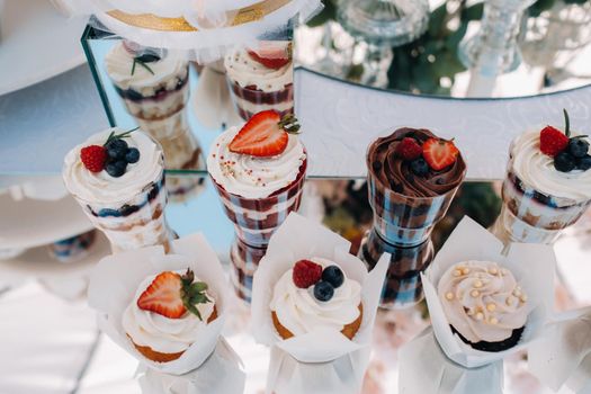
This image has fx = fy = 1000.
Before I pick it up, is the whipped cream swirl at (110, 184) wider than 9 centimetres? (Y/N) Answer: N
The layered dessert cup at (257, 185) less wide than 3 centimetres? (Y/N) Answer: N
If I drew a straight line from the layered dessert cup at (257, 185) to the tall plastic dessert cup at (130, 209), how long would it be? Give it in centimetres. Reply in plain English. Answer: approx 8 centimetres
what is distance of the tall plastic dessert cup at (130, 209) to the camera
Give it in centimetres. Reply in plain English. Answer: About 64 centimetres.
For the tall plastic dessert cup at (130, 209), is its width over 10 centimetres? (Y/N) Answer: N
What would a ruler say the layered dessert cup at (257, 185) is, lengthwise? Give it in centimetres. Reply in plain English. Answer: 12 centimetres, roughly.
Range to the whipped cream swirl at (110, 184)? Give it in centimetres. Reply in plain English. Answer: Somewhere near 62 centimetres.
